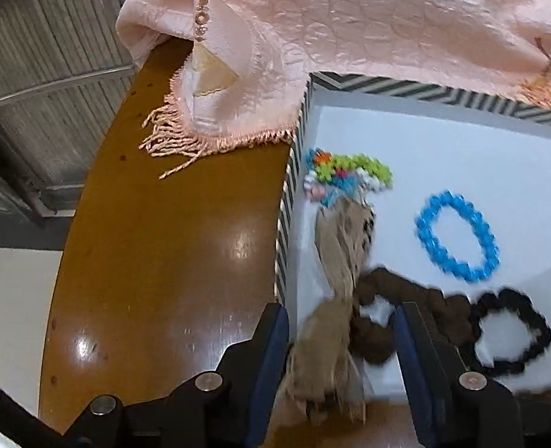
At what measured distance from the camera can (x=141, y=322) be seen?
0.228 meters

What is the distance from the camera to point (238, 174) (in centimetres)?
27.6

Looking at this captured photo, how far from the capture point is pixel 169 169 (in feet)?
0.935

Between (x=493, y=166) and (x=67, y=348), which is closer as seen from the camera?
(x=67, y=348)

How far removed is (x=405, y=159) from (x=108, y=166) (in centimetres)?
25.2

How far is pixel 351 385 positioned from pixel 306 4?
0.955 feet

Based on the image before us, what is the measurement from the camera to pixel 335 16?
27.7 cm

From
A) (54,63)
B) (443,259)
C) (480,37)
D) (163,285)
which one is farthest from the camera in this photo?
(54,63)

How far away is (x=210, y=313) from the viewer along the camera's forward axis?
227mm

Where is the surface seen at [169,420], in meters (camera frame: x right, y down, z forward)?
(-0.025, 0.042, 0.068)

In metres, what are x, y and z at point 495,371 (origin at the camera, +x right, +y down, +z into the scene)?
(0.129, 0.092, 0.175)

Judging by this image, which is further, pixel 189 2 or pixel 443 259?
pixel 189 2

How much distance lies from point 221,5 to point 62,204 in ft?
4.256

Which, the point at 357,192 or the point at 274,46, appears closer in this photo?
the point at 357,192

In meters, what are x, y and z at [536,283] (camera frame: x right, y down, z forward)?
(0.184, 0.045, 0.206)

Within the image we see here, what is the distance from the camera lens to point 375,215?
239 millimetres

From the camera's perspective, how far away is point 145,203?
0.892 ft

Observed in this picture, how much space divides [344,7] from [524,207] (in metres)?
0.226

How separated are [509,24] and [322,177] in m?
0.269

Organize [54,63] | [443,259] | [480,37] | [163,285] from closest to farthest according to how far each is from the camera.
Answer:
[443,259], [163,285], [480,37], [54,63]

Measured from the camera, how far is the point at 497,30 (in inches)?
9.87

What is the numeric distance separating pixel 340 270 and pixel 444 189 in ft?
0.384

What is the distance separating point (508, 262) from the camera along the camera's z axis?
216mm
